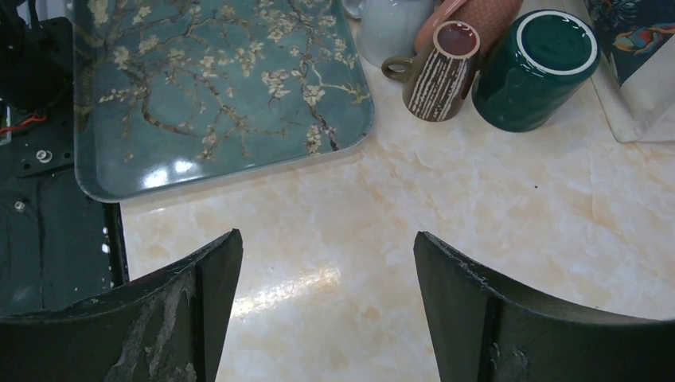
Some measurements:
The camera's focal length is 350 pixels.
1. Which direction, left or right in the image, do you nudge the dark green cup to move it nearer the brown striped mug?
Left.
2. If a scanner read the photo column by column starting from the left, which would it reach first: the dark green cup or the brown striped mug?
The brown striped mug.
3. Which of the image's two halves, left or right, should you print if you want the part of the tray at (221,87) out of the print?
Right.
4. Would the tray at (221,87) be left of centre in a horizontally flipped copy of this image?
No.
